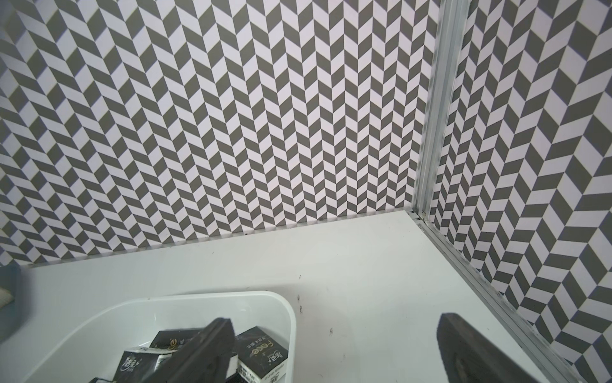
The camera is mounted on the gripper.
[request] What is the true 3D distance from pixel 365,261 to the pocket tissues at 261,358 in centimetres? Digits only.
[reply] 20.9
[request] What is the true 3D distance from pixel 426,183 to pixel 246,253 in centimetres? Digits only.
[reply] 39.1
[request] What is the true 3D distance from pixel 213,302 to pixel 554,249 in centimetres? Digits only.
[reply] 42.0
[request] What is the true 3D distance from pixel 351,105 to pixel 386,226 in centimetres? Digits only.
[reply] 23.5
